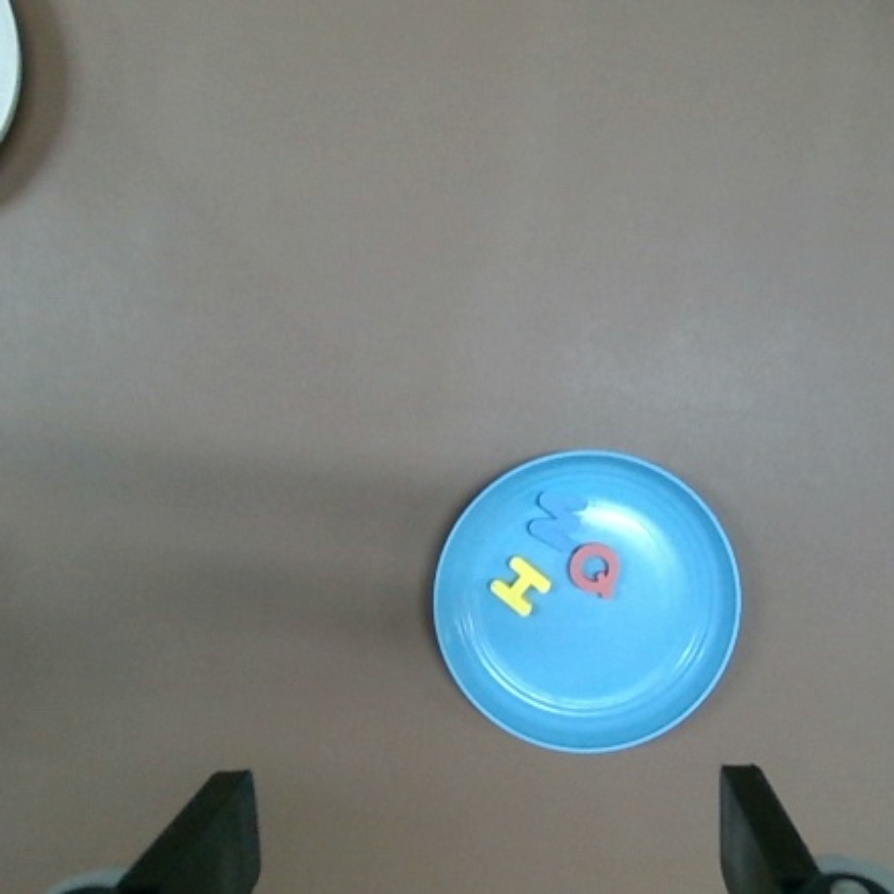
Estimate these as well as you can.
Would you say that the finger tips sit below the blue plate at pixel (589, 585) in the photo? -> yes
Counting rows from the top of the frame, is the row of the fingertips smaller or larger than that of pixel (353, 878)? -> smaller
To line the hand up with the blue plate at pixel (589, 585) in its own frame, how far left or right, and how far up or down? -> right by 45 mm and down by 43 mm
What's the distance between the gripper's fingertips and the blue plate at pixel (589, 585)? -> 357 mm
